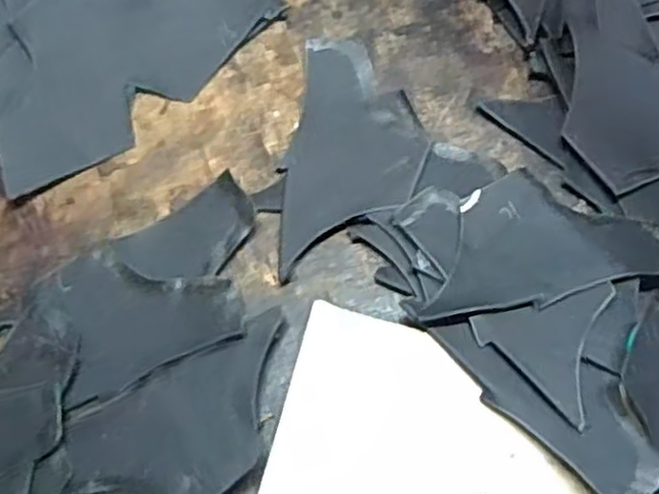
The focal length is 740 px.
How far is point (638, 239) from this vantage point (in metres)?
0.400

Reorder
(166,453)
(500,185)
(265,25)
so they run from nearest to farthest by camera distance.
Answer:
(166,453)
(500,185)
(265,25)

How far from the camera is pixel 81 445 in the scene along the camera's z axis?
390 millimetres

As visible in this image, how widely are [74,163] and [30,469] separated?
0.573 ft

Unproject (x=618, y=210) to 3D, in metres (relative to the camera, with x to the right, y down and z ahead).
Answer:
(0.164, -0.021, 0.413)

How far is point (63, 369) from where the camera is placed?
1.319 feet

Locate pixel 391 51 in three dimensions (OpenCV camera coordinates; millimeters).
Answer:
(40, -120, 471)

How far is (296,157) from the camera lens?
17.40 inches

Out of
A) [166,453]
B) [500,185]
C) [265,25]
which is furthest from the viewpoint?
[265,25]

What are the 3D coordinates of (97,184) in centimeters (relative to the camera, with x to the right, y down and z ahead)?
(-13.4, -3.6, 45.3)

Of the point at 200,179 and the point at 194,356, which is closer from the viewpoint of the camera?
the point at 194,356

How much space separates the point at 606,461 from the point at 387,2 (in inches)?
12.20

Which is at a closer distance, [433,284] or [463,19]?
[433,284]

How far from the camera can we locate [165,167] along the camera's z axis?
1.490ft

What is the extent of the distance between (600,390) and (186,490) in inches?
8.31

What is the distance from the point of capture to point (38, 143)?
1.470ft

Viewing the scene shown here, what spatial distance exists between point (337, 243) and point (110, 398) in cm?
14.8

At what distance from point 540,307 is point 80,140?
0.918 feet

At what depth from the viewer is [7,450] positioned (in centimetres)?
38.9

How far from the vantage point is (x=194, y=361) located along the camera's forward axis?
0.399m

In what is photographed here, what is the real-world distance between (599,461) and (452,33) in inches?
10.87

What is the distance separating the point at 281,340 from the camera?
0.405m
